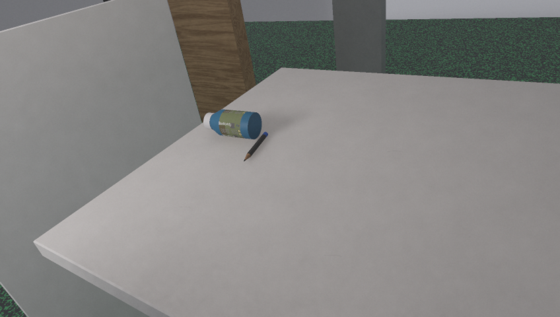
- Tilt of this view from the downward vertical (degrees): 58
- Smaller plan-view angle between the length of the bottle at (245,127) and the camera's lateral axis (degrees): 27
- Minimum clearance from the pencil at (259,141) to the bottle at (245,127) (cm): 0.9
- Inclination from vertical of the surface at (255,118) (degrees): 0
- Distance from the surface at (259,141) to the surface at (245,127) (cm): 3.1
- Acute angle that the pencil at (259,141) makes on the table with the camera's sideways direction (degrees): 68
